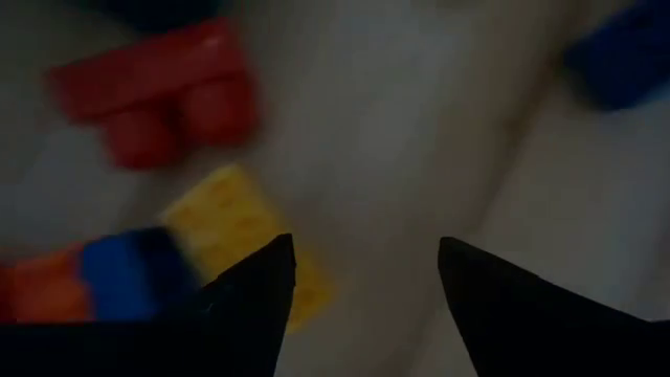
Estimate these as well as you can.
Report the depth value at the surface at (36, 187).
14.4 cm
How far away does the yellow block located at (246, 224) sit from the point where this was shot?
13.5 cm
Note to self: check how much farther the surface at (70, 148) is from the camera than the surface at (88, 74).
3.1 cm
Check whether the distance from the camera to the surface at (393, 46) exceeds 23 cm.
no
how far away is the surface at (563, 246) from the camera in this shot
14.1 cm
Could you estimate how far the surface at (589, 41) is from the camera?
13.5 cm
Camera-to-surface at (577, 149) range?
14.2 cm
What's the spatial distance between the yellow block located at (246, 224) and the surface at (36, 187)?
9.5 cm
